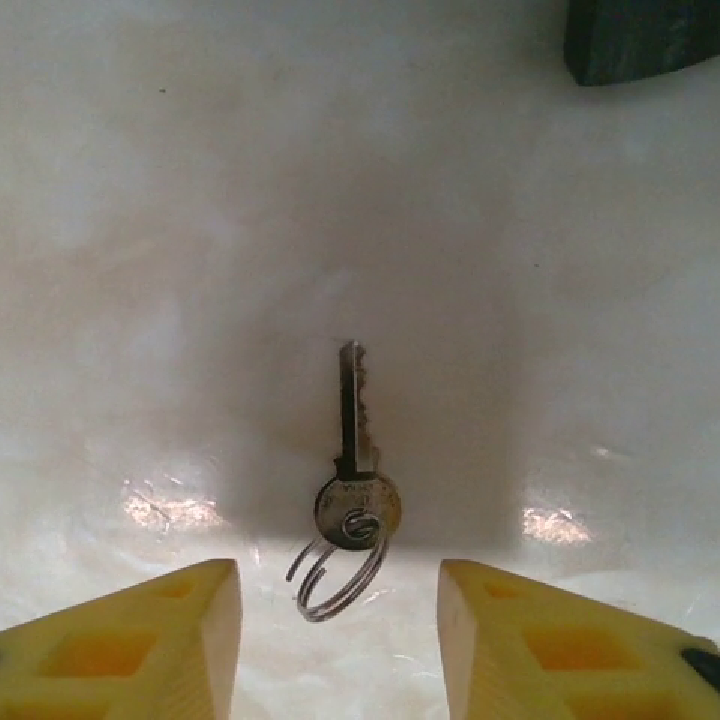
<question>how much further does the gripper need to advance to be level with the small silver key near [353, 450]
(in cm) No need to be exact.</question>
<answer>2</answer>
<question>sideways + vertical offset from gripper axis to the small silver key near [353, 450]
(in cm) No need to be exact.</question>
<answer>right: 0; up: 1</answer>
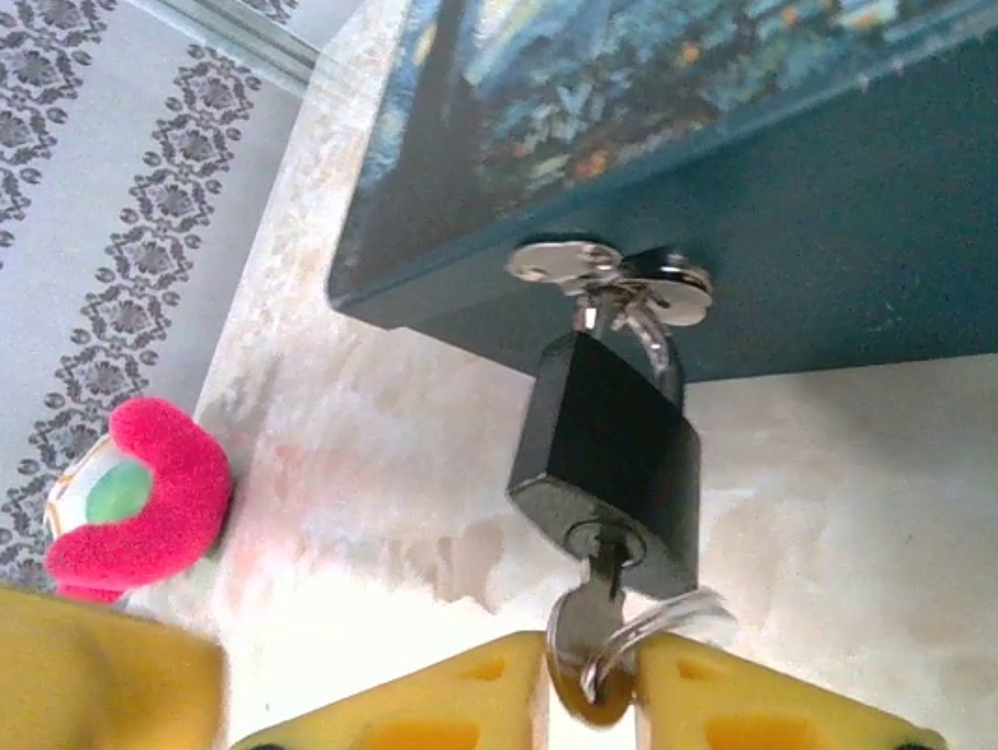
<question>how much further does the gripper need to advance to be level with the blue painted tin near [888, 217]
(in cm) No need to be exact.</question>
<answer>2</answer>
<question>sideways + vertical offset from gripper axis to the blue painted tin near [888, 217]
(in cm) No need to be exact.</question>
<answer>right: 4; up: 5</answer>
